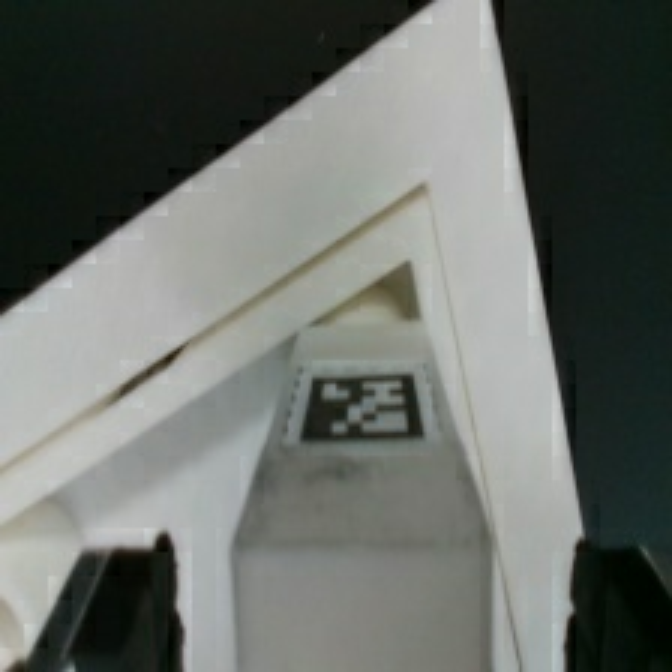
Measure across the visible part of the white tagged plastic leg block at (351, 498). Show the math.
Real size ≈ 3.1 cm
Edge pixels: (250, 498), (478, 498)
Size in the image = 478 - 250 = 228 px
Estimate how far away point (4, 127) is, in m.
0.144
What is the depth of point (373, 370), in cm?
10.0
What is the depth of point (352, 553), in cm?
5.7
